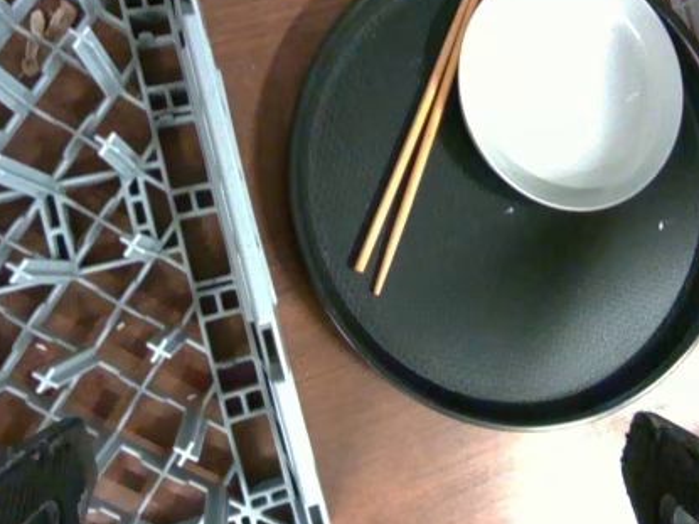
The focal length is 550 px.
When you look at this photo, can you tell me which of the two, pixel (76, 487) or the plate at (575, 85), is positioned farther away from the camera that took it?
plate at (575, 85)
Estimate depth: the round tray at (499, 319). Use millimetres. Number only.
402
Ranking pixel (270, 336) and pixel (272, 187) by distance from the camera, which comes out farther?
pixel (272, 187)
How far off is pixel (376, 489) from whoever took this picture? Use millimetres. Number only.
384
Distance from camera to pixel (578, 255): does it exceed 800 mm? (Y/N)
N
Estimate the camera's range to pixel (157, 514). Use millimetres. Number only.
349
Pixel (76, 487) from the plate at (575, 85), distance? Use millimetres. Number only.
433
